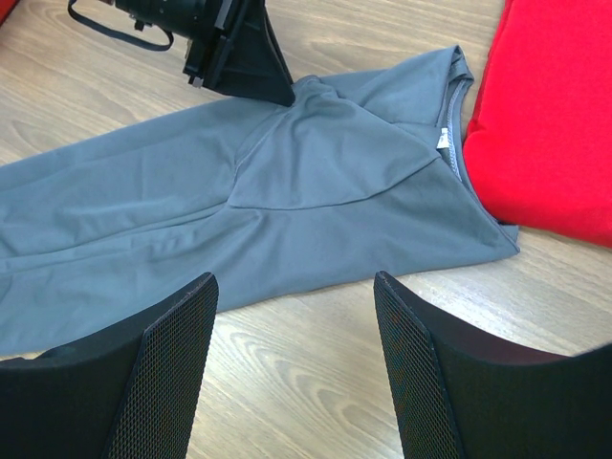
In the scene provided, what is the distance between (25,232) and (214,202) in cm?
21.8

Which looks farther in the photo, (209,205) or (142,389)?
(209,205)

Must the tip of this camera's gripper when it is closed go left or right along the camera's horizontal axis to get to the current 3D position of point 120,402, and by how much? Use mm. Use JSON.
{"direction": "left", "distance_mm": 31}

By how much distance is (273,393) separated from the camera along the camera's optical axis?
0.305 metres

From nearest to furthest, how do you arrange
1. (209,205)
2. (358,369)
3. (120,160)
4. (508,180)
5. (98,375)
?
(98,375) → (508,180) → (358,369) → (209,205) → (120,160)

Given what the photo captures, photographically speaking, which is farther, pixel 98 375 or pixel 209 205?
pixel 209 205

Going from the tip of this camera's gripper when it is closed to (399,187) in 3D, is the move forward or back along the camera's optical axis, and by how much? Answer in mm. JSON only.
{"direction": "forward", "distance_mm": 143}

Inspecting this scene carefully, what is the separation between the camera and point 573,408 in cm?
4.2

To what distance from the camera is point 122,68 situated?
427mm

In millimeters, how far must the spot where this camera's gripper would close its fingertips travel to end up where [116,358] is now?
82

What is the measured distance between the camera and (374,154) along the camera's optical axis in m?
0.304

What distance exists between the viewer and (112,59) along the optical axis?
43.5cm

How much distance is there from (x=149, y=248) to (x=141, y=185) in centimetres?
6.6

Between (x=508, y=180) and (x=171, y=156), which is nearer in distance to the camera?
(x=508, y=180)

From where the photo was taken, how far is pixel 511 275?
28.3 cm

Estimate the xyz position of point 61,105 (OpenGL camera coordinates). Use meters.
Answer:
(-0.291, 0.148, -0.437)

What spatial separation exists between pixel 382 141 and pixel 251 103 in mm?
142

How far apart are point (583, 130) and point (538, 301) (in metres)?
0.127

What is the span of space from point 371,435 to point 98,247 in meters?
0.305

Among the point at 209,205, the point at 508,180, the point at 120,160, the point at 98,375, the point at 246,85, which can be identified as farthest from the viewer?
the point at 120,160

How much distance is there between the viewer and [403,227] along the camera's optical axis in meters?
0.293

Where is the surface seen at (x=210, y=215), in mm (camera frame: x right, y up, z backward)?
(-92, 15, -354)

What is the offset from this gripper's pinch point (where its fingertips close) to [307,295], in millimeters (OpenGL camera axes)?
(5, -35, -168)

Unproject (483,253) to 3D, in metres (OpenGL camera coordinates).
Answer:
(0.128, -0.016, -0.274)

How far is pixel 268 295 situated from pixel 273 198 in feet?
0.285

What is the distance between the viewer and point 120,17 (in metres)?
0.449

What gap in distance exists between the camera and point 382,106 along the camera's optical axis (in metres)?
0.319
